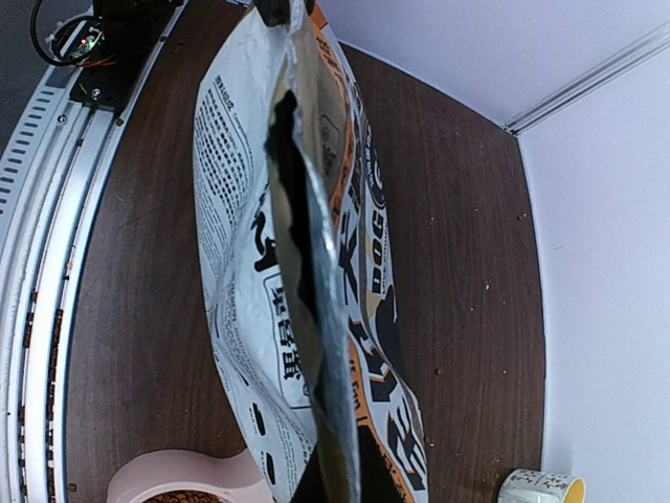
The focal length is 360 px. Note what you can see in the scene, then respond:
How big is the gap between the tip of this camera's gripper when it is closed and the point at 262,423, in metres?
0.091

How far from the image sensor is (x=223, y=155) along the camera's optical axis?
0.532ft

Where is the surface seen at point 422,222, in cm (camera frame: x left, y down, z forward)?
(-11.4, -3.7, 48.4)

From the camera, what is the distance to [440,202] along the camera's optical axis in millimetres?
514

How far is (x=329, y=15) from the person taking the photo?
523 millimetres

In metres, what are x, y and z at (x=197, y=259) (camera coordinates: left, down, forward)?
(0.139, 0.010, 0.328)

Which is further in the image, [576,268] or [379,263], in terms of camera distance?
[576,268]

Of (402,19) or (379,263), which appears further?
(402,19)

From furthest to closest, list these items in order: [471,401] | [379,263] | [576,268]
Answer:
1. [576,268]
2. [471,401]
3. [379,263]

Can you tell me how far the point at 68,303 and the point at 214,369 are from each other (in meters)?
0.153

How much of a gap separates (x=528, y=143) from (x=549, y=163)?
0.084 metres

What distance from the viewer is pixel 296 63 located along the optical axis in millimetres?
83

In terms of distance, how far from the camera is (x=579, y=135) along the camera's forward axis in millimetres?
593

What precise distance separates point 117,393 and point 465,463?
442mm

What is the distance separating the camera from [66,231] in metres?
0.269

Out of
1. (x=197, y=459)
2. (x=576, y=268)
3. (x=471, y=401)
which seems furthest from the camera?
(x=576, y=268)

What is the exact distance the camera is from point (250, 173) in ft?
0.492

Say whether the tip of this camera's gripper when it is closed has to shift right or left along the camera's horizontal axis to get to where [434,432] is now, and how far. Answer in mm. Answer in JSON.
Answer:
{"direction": "right", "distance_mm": 120}

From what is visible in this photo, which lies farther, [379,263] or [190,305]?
[190,305]

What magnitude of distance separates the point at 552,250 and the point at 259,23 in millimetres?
684

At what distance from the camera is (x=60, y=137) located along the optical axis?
0.278m

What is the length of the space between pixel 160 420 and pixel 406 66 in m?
0.695

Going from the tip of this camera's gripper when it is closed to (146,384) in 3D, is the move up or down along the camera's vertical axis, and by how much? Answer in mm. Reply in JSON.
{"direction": "down", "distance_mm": 67}

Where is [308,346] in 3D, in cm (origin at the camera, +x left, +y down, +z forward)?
(0.7, 2.1, 7.5)

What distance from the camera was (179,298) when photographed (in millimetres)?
310

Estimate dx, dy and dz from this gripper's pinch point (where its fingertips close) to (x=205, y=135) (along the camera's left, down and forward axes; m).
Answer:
(0.070, -0.112, 0.075)

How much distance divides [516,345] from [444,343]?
0.174 meters
